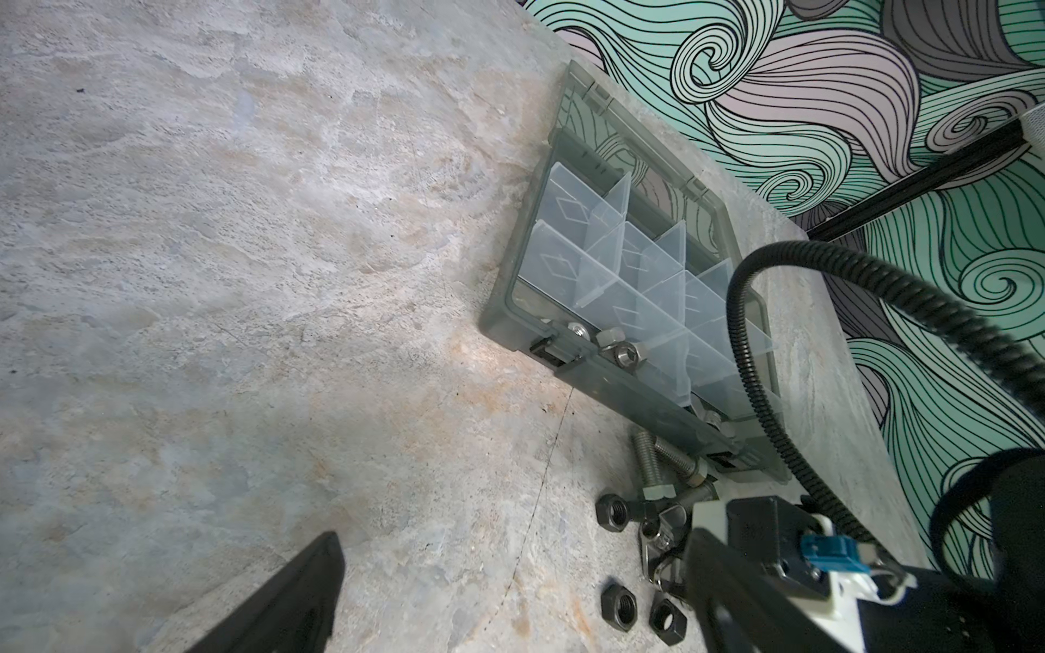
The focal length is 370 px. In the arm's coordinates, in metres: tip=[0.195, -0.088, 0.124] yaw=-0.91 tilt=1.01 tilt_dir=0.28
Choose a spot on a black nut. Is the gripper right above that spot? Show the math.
Black nut: at (618, 599)
Spot straight below the gripper: (391, 535)
Offset right in the picture ≈ 0.142 m
Offset up in the picture ≈ -0.037 m
Picture right, in the arm's axes = (cos(yaw), sin(yaw)) = (cos(-0.91), sin(-0.91)) = (0.614, -0.790)
Picture up, in the arm's axes = (-sin(yaw), cos(yaw)) = (0.790, 0.614)
Move = offset right · picture right + offset up · picture up = 0.142 · (0.614, -0.790) + (-0.037) · (0.790, 0.614) = (0.058, -0.135) m
Goal = tip + move = (0.195, -0.088) + (0.058, -0.135) = (0.253, -0.223) m
Distance to move = √(0.058² + (-0.135)²) = 0.147 m
Lined up (within 0.02 m)? 0.147 ≥ 0.02, so no
